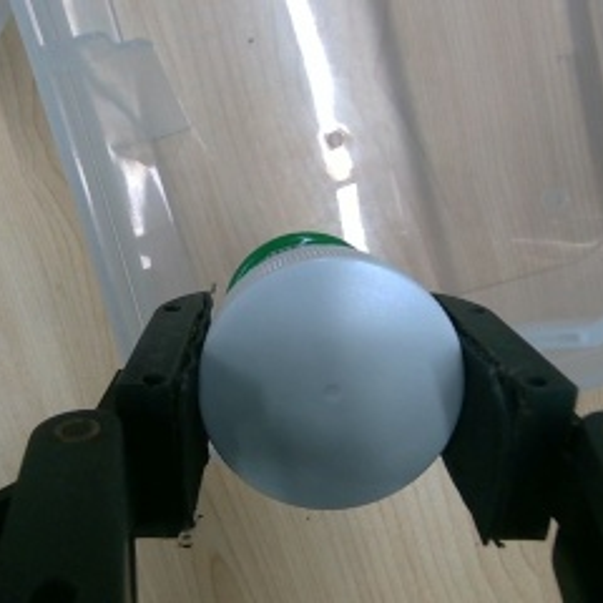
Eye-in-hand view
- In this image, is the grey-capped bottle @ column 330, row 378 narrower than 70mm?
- yes
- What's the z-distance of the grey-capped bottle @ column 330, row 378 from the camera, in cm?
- Somewhere near 8.1cm.
